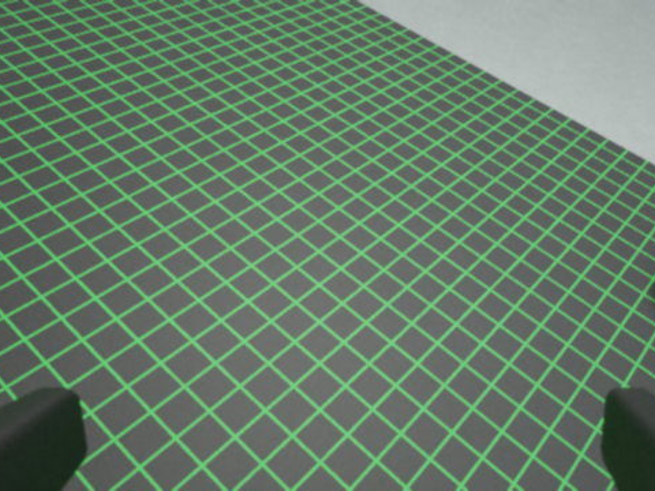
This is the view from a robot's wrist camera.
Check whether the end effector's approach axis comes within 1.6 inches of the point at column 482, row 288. No
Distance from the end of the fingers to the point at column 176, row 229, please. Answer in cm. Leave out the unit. 27.2
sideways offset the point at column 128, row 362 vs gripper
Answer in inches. left 4.7
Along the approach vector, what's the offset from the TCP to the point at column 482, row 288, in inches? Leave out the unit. 9.6
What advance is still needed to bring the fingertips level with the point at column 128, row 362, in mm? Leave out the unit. 169
